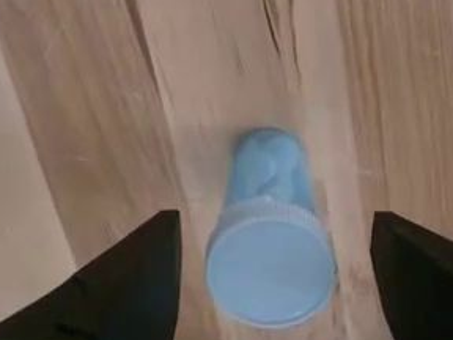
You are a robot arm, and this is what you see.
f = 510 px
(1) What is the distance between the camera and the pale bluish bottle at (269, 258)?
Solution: Roughly 10.2 cm
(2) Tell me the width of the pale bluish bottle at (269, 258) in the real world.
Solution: Roughly 2.1 cm
